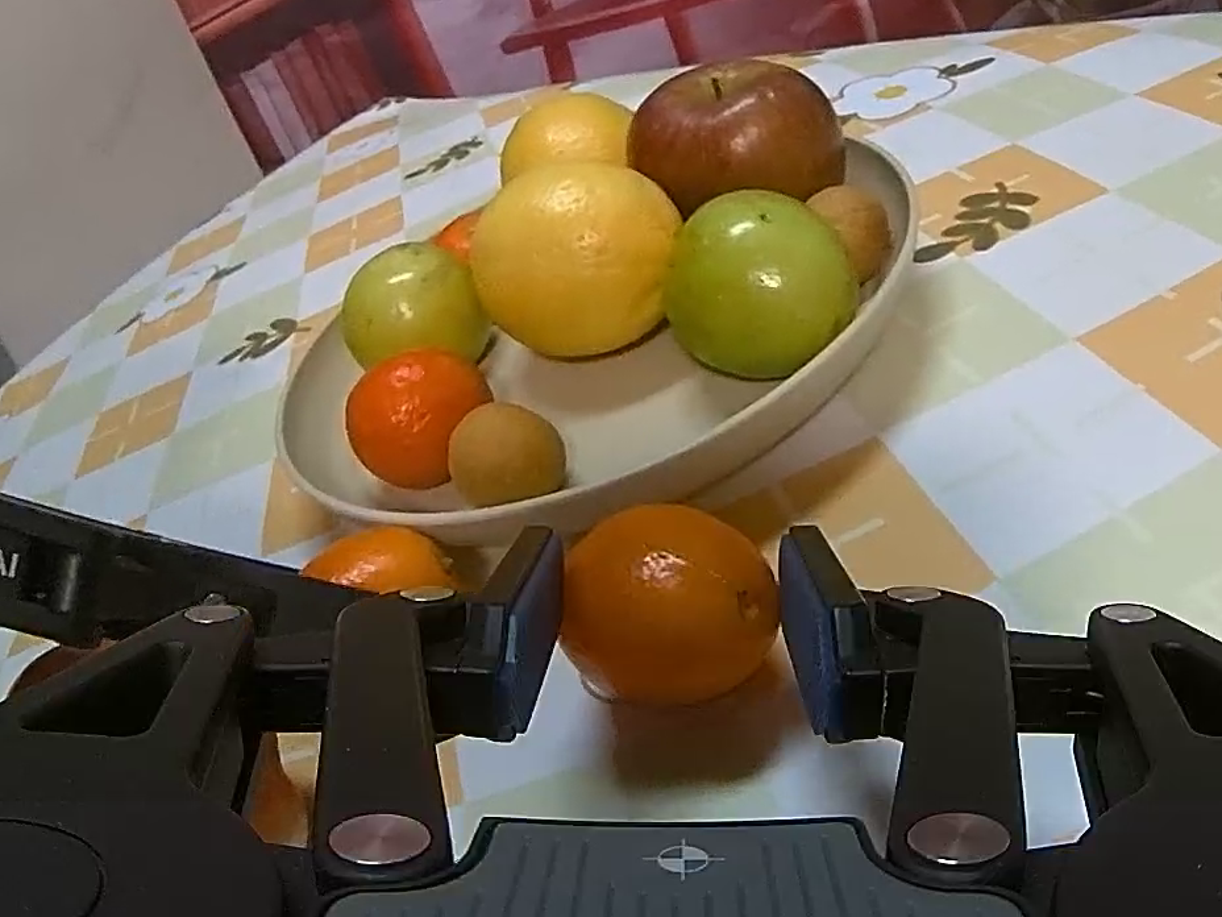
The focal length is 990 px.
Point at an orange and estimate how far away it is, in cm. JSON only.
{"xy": [672, 608], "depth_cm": 13.6}
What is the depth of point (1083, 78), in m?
0.352
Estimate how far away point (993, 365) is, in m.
0.229
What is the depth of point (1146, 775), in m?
0.062
